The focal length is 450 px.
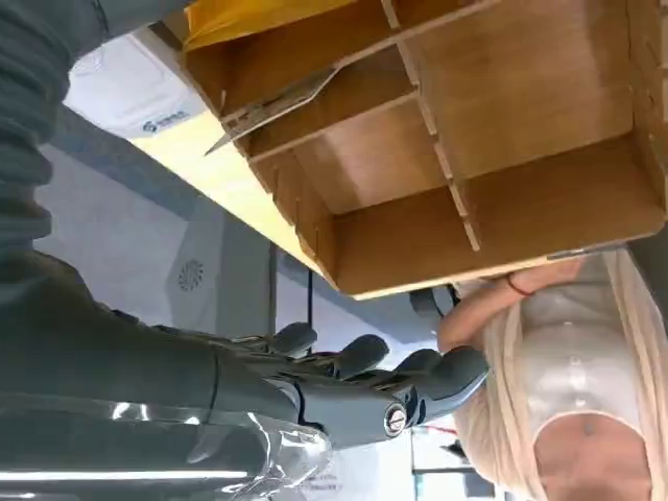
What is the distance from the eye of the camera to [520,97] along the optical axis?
9.74 inches

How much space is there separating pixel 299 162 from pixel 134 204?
1779 mm

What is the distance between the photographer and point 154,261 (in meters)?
2.390

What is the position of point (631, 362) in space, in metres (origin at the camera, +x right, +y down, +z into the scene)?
(0.457, 0.172, 0.668)

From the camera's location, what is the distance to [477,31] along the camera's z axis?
0.734ft

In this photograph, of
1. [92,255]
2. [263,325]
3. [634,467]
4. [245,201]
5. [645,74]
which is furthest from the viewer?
[92,255]

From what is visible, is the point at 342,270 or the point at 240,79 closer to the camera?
the point at 240,79

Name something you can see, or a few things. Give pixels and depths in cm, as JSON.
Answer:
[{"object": "card", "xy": [275, 108], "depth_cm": 20.5}]

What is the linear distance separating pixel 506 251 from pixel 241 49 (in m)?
0.187

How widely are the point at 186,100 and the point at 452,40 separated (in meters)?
0.171

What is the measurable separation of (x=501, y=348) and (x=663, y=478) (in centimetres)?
28.3

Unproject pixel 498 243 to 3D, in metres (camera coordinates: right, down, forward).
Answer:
(0.098, -0.004, 0.265)

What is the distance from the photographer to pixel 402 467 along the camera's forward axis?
5444 millimetres

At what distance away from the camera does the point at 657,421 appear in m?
0.633

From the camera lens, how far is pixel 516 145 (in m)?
0.271

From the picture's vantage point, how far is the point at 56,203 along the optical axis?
1.860 meters

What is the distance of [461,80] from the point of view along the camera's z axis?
0.244 metres

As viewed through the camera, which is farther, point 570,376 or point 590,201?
point 570,376
